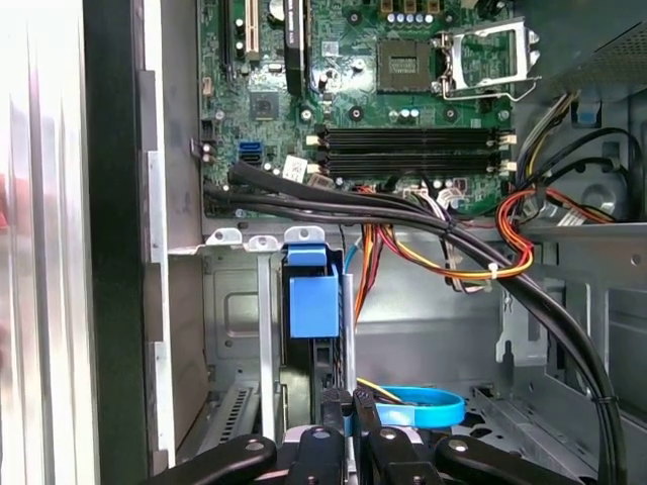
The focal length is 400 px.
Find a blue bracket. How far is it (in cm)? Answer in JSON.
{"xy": [315, 297], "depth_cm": 17.1}
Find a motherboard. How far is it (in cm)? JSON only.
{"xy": [321, 90], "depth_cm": 30.8}
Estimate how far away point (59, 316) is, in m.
0.321
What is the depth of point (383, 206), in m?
0.254
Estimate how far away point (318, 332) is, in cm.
17.1
